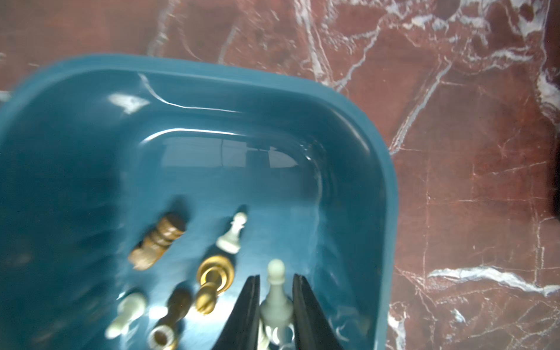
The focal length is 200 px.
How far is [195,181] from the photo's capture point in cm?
13.8

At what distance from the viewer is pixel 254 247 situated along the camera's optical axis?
14.6cm

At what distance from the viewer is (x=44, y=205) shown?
0.278 ft

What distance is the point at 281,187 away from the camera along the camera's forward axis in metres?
0.145

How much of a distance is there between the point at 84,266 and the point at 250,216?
95mm

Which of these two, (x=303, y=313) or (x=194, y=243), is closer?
(x=303, y=313)

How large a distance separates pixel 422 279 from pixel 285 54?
19.9 centimetres

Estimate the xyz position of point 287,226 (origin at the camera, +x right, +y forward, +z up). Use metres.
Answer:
(0.005, 0.148, -0.035)

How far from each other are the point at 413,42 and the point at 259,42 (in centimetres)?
11.8

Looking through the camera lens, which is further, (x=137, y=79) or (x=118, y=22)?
(x=118, y=22)

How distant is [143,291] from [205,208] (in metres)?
0.069

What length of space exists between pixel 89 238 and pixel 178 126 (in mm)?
77

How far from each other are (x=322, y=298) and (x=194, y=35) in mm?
200

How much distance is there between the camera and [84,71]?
7.4cm

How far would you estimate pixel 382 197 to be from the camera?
9.2 centimetres

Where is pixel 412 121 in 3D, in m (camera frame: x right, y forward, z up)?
(0.104, 0.159, 0.040)

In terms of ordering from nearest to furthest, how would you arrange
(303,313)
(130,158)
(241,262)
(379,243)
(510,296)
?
(303,313) < (379,243) < (130,158) < (241,262) < (510,296)

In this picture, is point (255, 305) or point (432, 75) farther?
point (432, 75)

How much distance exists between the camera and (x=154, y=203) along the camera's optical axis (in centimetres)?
13.6

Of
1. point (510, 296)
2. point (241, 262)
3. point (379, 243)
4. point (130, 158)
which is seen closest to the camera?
point (379, 243)

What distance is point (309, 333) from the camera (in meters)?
0.063

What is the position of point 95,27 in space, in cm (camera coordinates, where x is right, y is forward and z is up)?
(-12.5, 12.9, 9.3)

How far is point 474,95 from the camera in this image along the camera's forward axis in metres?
0.163
